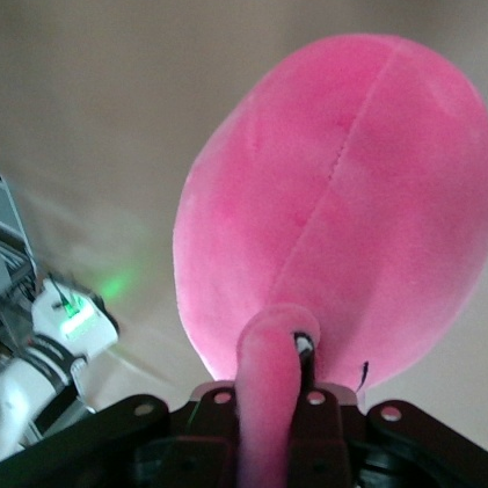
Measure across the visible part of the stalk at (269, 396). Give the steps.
True span ~ 1.7 cm
Edge pixels: (235, 389), (296, 402)
Apparent span = sqrt((296 - 235)**2 + (402 - 389)**2) = 62 px
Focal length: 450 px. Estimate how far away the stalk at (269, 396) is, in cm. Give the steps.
Depth = focal length * true span / apparent span = 450 * 1.7 / 62 = 12.3 cm
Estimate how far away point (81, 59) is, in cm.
60.4
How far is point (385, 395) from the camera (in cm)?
74.4
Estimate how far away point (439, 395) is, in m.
0.688
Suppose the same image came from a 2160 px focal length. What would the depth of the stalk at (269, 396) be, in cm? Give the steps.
Depth = focal length * true span / apparent span = 2160 * 1.7 / 62 = 59.2 cm
